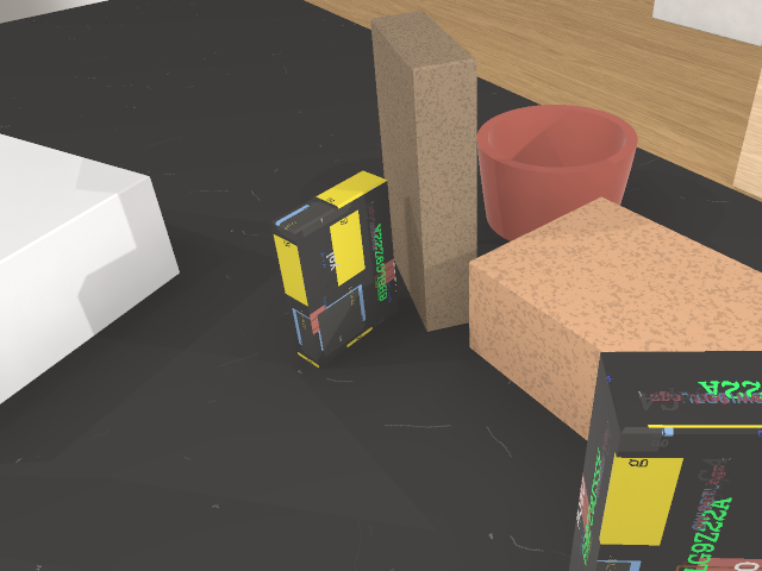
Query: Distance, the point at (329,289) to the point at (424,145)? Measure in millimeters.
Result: roughly 62 millimetres
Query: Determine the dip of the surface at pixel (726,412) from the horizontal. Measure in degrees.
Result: roughly 0 degrees
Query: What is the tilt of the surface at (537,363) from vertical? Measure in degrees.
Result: roughly 0 degrees
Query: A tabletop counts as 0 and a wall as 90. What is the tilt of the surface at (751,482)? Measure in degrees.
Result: roughly 90 degrees
